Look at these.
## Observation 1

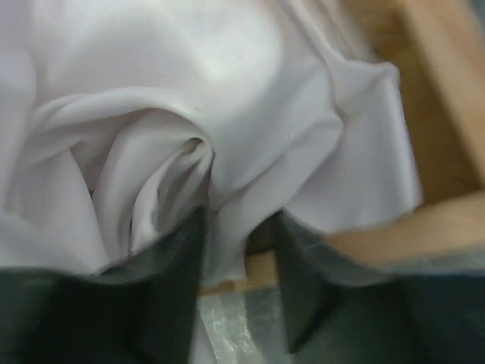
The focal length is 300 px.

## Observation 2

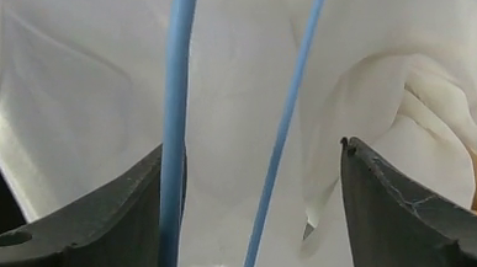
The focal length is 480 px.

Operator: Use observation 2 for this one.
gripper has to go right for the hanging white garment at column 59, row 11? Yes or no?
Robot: No.
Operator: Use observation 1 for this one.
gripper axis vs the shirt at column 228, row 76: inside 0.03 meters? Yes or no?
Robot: No.
